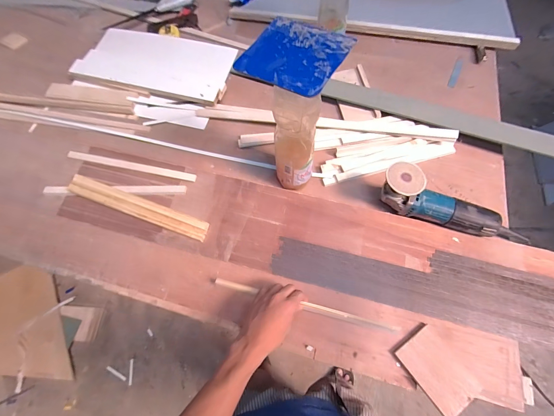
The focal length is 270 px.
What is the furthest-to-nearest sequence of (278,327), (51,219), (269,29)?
(51,219)
(278,327)
(269,29)

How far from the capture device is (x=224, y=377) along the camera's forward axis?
377 mm

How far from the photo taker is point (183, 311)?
56.9 centimetres

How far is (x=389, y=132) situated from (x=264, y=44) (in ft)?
1.494

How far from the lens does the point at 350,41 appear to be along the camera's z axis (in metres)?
0.372

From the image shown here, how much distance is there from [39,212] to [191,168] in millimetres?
386

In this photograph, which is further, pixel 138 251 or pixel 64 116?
pixel 64 116

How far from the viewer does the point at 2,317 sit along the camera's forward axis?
1.384m

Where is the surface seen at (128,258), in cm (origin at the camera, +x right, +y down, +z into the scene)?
(-33.6, 11.4, 60.3)

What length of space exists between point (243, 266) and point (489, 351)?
1.664 ft

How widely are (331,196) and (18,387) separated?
1.704 meters

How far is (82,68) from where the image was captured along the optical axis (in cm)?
82.1

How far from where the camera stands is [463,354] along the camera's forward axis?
1.657ft

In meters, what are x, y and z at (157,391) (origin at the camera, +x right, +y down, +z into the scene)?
(-0.562, 0.863, 1.254)

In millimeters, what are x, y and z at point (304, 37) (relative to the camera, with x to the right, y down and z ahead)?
(40, -244, 383)

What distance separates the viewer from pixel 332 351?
20.45 inches

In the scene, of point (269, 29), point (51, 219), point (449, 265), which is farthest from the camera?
point (51, 219)

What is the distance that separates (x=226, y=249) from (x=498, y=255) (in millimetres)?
591

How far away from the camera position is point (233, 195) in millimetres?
653

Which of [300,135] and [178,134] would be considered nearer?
[300,135]

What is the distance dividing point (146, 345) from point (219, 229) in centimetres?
106.1

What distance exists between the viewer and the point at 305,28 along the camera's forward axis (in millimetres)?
394

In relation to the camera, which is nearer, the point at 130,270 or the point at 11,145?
the point at 130,270
